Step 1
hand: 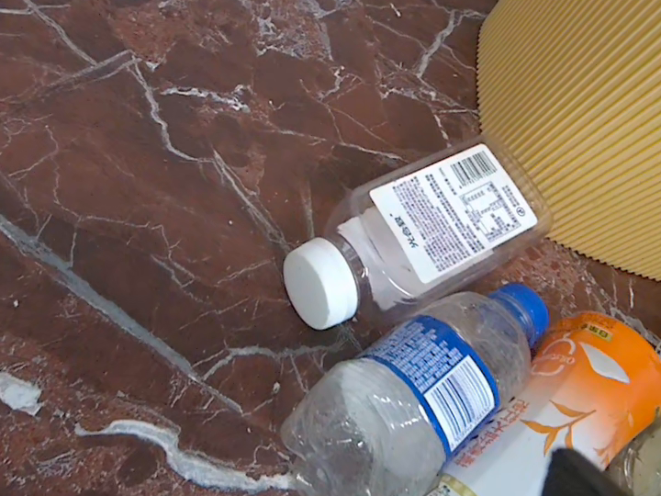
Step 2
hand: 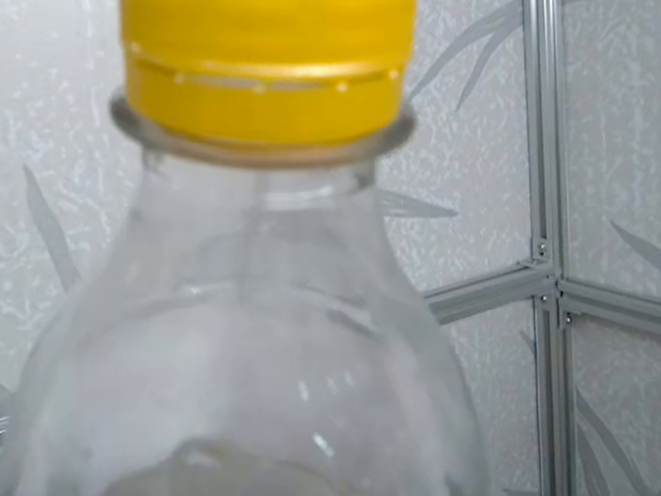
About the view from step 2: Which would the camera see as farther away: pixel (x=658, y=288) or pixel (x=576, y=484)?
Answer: pixel (x=576, y=484)
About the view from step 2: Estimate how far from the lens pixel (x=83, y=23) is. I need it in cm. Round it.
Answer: 50 cm
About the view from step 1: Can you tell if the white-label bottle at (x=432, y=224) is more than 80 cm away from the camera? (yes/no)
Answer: no
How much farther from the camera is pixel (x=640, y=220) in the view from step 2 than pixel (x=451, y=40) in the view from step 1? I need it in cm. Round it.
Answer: 33 cm
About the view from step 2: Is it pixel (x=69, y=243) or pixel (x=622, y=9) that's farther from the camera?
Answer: pixel (x=622, y=9)
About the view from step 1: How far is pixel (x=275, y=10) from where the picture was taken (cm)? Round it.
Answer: 41 cm
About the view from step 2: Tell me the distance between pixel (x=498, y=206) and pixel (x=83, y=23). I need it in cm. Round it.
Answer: 56 cm
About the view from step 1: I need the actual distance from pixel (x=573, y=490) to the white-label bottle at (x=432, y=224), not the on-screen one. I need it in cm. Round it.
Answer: 25 cm
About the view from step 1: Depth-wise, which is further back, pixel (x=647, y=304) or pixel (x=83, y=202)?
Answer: pixel (x=647, y=304)
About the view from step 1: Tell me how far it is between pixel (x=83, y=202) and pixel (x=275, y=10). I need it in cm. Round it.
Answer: 19 cm
